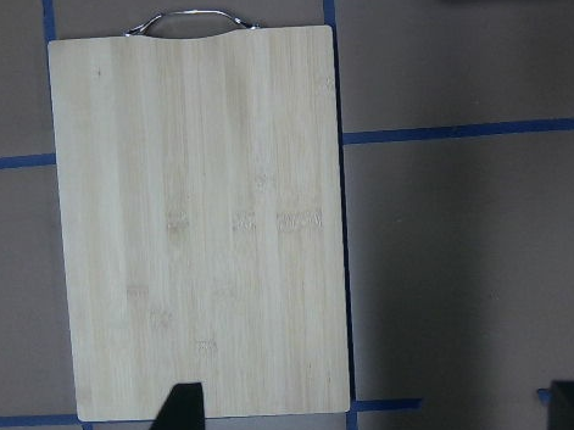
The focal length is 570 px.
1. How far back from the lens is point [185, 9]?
479 mm
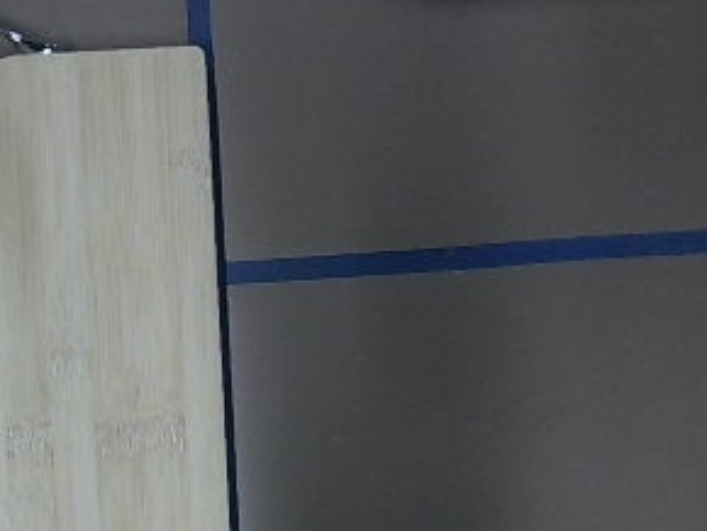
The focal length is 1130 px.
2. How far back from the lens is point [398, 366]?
489 mm
